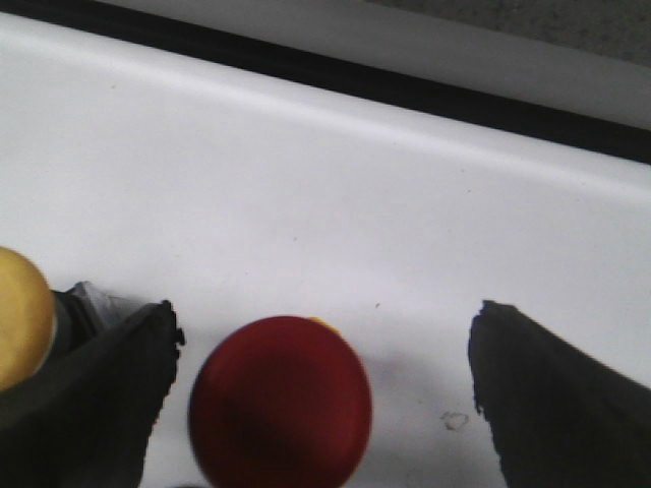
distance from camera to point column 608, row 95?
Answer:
Maybe 189 millimetres.
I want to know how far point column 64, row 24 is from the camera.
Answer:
224 millimetres.
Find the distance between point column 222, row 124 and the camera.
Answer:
Roughly 210 millimetres.
